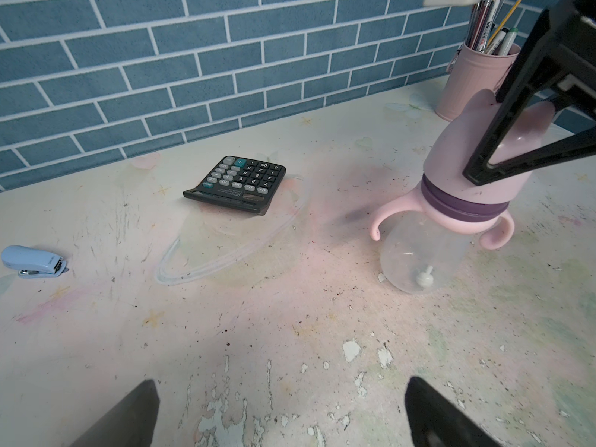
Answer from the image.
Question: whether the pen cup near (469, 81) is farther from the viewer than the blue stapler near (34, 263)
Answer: Yes.

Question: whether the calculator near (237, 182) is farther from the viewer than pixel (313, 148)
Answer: No.

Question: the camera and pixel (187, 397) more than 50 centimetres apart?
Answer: No.

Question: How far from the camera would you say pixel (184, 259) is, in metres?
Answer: Roughly 0.322 metres.

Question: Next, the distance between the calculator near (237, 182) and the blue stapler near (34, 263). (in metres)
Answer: Roughly 0.271 metres.

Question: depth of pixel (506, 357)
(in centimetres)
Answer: Roughly 27.0 centimetres.

